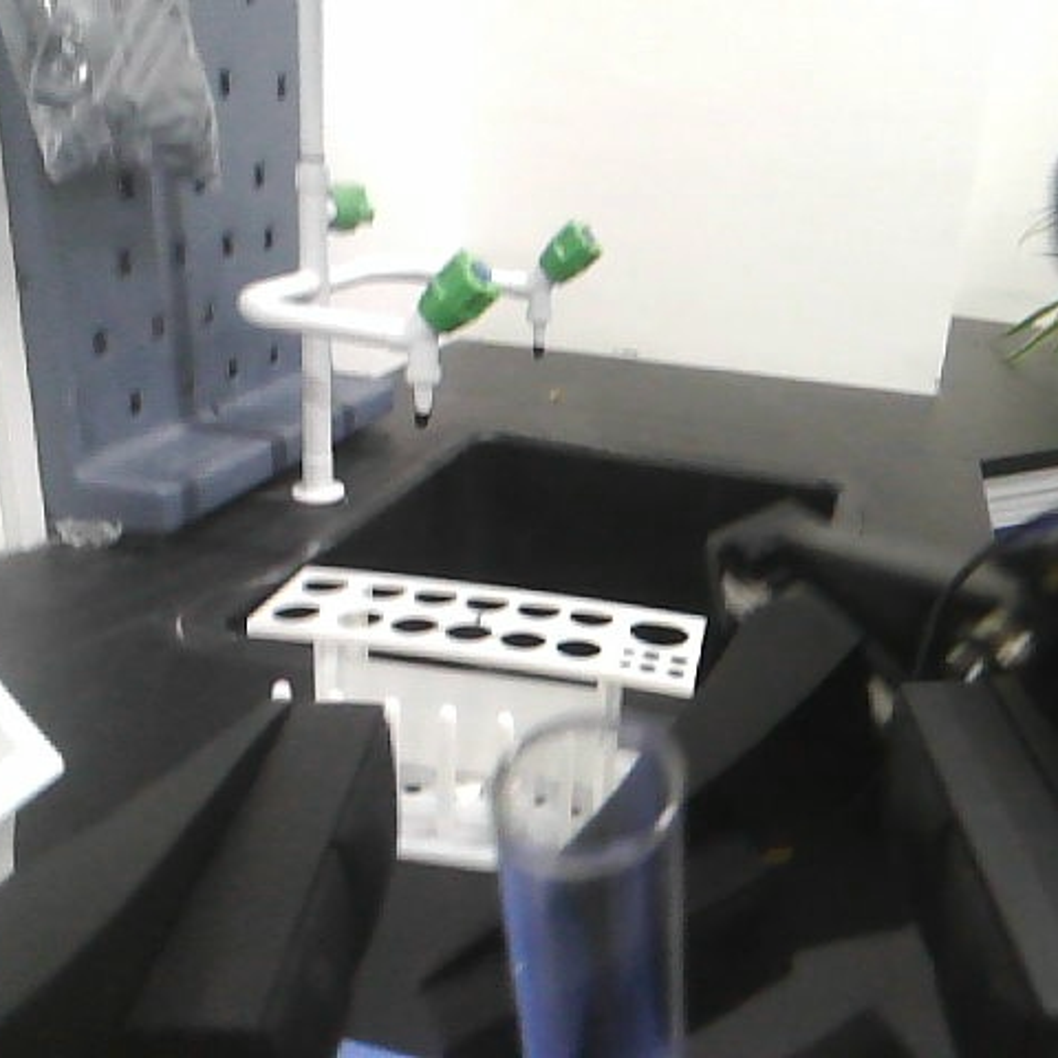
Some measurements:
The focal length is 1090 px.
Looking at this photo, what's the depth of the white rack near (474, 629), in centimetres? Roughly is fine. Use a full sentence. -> The estimated depth of the white rack near (474, 629) from the camera is 55 cm.
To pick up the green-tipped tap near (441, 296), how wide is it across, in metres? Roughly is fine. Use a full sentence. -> A gripper closing on the green-tipped tap near (441, 296) needs an opening of about 0.04 m.
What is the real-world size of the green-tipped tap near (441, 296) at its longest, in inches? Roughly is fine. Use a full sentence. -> The longest side of the green-tipped tap near (441, 296) is approximately 2 in.
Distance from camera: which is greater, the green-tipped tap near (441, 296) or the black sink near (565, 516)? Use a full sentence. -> Comparing how far the green-tipped tap near (441, 296) and the black sink near (565, 516) are from the camera, the farther is the black sink.
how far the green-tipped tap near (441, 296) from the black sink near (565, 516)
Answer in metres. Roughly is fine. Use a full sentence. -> The distance of the green-tipped tap near (441, 296) from the black sink near (565, 516) is about 0.46 m.
